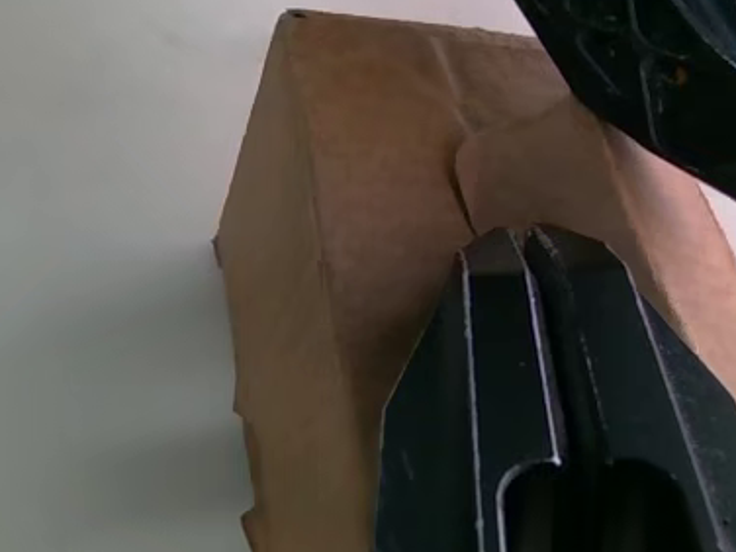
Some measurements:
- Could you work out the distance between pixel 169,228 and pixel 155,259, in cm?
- About 0.8 cm.
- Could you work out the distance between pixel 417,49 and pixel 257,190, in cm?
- About 3.6 cm.
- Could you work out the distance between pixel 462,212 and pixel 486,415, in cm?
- About 5.3 cm.
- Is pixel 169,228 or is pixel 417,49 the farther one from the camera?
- pixel 169,228
